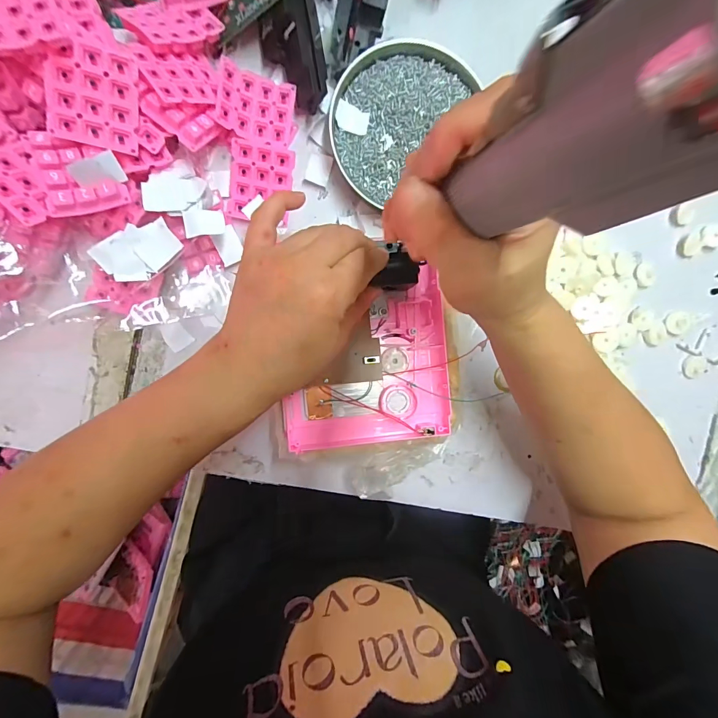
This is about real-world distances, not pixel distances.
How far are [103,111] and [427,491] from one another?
395mm

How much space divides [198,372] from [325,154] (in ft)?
0.72

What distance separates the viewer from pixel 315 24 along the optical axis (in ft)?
0.92

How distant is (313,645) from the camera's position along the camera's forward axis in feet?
0.71

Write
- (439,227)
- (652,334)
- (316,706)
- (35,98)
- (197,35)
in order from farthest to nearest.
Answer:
(652,334) → (197,35) → (35,98) → (316,706) → (439,227)

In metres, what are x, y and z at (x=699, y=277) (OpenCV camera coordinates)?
(0.347, -0.083, 0.373)

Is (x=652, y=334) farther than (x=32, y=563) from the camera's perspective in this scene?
Yes

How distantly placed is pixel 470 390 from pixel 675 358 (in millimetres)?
218

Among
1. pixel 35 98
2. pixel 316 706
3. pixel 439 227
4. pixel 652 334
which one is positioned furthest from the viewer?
pixel 652 334

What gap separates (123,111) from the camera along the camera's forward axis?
0.821ft

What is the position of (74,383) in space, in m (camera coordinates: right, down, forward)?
(-0.233, 0.020, 0.301)

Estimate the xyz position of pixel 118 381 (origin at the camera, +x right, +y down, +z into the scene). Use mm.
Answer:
(-201, 19, 306)

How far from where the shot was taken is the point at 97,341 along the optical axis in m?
0.30

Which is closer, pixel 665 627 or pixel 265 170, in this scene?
pixel 665 627

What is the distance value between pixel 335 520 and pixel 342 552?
3.4cm

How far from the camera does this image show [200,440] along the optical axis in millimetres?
219

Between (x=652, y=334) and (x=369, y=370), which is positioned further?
(x=652, y=334)

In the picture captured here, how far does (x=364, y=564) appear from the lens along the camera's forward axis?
1.328ft

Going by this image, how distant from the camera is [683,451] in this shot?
38.7cm

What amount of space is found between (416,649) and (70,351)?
330 millimetres

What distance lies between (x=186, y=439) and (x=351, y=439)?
13.6 centimetres

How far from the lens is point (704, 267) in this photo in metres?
0.37

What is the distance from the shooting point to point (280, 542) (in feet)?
1.22
